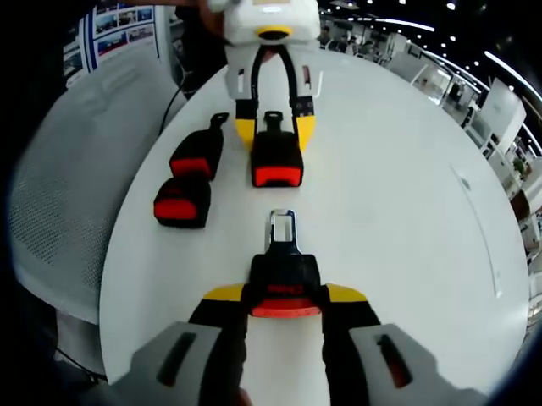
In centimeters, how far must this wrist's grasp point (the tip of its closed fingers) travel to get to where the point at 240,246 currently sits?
4.9

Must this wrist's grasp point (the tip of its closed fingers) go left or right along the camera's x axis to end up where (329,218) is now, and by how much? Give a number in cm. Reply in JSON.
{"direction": "right", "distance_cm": 4.6}

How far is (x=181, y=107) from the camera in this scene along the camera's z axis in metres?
0.302

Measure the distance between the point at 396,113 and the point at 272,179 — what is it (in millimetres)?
408

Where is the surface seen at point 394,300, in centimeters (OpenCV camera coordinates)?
(10.6, 8.5, 11.9)

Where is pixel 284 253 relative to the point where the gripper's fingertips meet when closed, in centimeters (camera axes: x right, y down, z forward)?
(0.2, -2.6, 0.6)

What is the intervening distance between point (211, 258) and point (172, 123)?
0.880ft

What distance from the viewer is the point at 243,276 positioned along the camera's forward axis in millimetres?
133

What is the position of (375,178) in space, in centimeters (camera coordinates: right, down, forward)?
(12.3, -3.5, 19.8)

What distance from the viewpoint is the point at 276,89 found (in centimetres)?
33.9

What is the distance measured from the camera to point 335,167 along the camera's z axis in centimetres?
20.3

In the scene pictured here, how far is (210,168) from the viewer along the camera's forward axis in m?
0.168

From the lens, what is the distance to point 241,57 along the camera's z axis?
0.414 ft

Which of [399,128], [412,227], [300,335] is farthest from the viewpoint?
[399,128]

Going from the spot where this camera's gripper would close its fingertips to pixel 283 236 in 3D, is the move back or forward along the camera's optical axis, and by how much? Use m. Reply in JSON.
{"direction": "forward", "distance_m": 0.022}

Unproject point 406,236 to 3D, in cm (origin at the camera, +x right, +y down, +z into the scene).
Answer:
(13.9, 3.3, 15.5)

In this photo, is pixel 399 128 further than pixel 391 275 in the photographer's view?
Yes

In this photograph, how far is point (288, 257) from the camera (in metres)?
0.127

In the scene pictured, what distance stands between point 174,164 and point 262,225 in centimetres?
11.0

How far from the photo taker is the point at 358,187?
0.616ft

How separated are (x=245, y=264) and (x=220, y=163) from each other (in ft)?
0.402

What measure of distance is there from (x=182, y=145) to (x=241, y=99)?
8.3 cm

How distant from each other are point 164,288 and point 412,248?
9.60 inches

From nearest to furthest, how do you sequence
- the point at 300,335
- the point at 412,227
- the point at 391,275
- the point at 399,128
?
1. the point at 300,335
2. the point at 391,275
3. the point at 412,227
4. the point at 399,128

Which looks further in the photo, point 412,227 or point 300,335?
point 412,227

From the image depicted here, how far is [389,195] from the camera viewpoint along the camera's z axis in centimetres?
18.4

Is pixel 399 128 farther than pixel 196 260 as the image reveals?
Yes
